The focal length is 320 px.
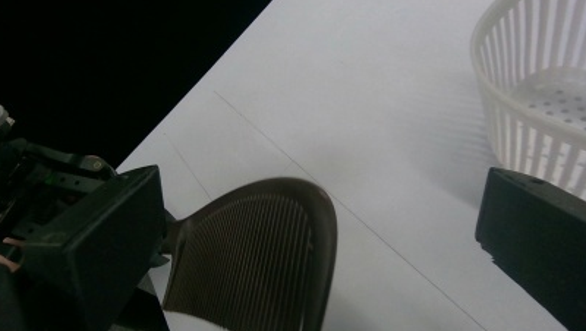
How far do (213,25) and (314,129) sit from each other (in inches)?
36.29

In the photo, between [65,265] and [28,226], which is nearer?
[65,265]

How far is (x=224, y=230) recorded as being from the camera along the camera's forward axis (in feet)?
0.36

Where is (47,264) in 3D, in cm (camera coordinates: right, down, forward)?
(-4.3, 1.7, 5.5)

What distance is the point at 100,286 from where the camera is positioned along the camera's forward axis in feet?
0.20

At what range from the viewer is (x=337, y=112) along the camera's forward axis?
322 millimetres

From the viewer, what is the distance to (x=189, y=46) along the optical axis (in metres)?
1.06

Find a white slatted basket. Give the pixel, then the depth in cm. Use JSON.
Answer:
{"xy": [544, 81], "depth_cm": 22.9}

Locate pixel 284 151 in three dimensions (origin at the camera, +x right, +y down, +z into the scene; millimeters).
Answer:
(-9, -15, 335)

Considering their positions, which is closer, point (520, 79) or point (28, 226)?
point (28, 226)

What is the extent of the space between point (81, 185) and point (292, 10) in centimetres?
35.9

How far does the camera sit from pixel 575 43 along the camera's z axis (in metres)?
0.20

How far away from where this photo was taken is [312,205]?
0.08m

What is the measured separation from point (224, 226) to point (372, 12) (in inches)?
13.30

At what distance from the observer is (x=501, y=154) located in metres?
0.20

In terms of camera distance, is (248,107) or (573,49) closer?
(573,49)

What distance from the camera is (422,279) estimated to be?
0.719 feet

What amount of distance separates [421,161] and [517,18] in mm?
113
